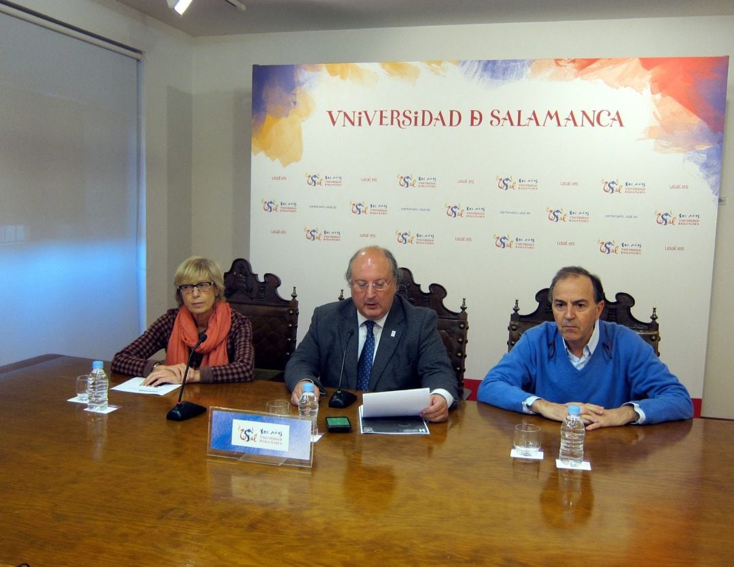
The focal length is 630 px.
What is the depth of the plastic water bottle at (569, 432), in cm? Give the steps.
Edge pixels: (577, 404), (569, 468)
Physical size across the view ~ 17.4 cm
Size in the image = sqrt((577 - 569)**2 + (468 - 404)**2) = 64 px
Distance from the camera = focal length * physical size / size in the image = 630 * 17.4 / 64 = 171.3 cm
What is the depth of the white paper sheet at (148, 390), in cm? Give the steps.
Edge pixels: (111, 388), (179, 384)
Physical size across the view ~ 24.5 cm
Size in the image = sqrt((179 - 111)**2 + (388 - 384)**2) = 68 px
Distance from the camera = focal length * physical size / size in the image = 630 * 24.5 / 68 = 227.0 cm
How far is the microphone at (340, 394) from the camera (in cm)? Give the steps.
Edge pixels: (353, 330), (331, 407)
Physical size across the view ~ 26.5 cm
Size in the image = sqrt((353 - 331)**2 + (407 - 330)**2) = 80 px
Distance from the camera = focal length * physical size / size in the image = 630 * 26.5 / 80 = 208.7 cm
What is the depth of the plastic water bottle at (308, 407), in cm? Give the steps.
Edge pixels: (313, 383), (313, 440)
Physical size across the view ~ 17.4 cm
Size in the image = 440 - 383 = 57 px
Distance from the camera = focal length * physical size / size in the image = 630 * 17.4 / 57 = 192.3 cm
